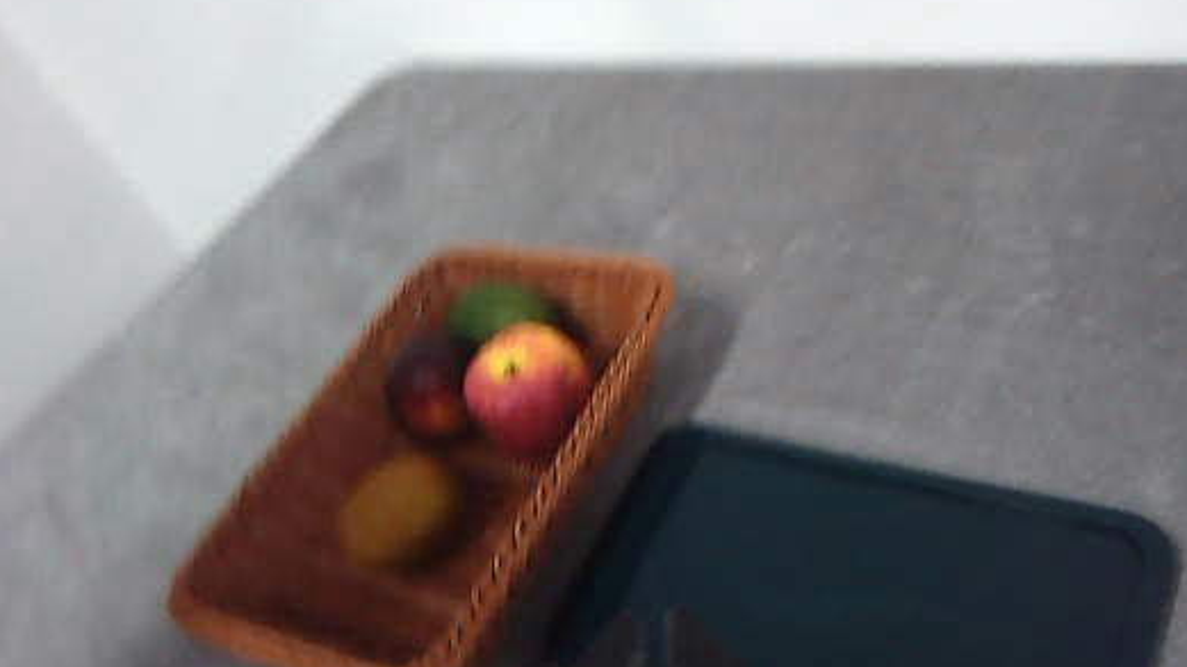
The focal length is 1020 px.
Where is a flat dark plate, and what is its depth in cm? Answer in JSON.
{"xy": [882, 629], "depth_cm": 47.2}
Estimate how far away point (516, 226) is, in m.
0.777
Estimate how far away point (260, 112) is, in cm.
118.9
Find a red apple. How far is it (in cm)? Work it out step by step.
Position in the image: (522, 381)
Edge pixels: (487, 435), (570, 335)
Size in the image = sqrt((570 - 487)**2 + (435 - 335)**2) = 130 px
Real size ~ 7.2 cm
Depth = focal length * real size / size in the image = 1020 * 7.2 / 130 = 56.5 cm
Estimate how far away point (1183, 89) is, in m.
0.655
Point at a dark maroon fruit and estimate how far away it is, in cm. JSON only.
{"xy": [427, 390], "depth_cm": 59.0}
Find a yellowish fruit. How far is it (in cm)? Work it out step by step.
Position in the image: (397, 511)
Edge pixels: (352, 561), (447, 466)
Size in the image = sqrt((447 - 352)**2 + (561 - 466)**2) = 134 px
Real size ~ 7.2 cm
Depth = focal length * real size / size in the image = 1020 * 7.2 / 134 = 54.8 cm
